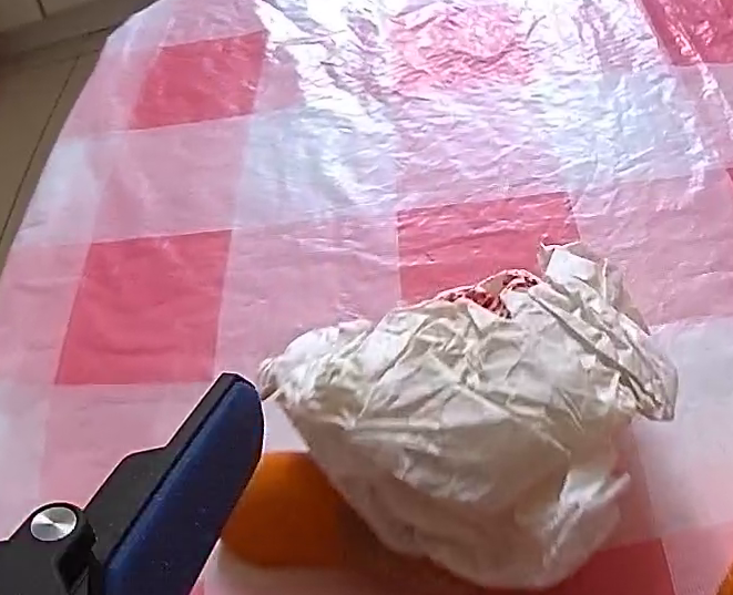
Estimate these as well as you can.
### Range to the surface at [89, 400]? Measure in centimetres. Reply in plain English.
The surface at [89, 400] appears at a camera distance of 19.4 centimetres.

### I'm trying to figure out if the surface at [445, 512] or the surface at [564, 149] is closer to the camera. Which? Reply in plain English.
Looking at the surface at [445, 512] and the surface at [564, 149], the camera sits closer to the surface at [445, 512].

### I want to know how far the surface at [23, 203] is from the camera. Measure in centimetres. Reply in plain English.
The depth of the surface at [23, 203] is 94.2 centimetres.

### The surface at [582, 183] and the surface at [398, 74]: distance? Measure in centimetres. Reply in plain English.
Straight-line distance, the surface at [582, 183] to the surface at [398, 74]: 8.9 centimetres.

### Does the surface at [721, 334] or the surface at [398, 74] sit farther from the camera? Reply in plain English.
Ranking the surface at [721, 334] and the surface at [398, 74] by depth, the farther comes out as the surface at [398, 74].

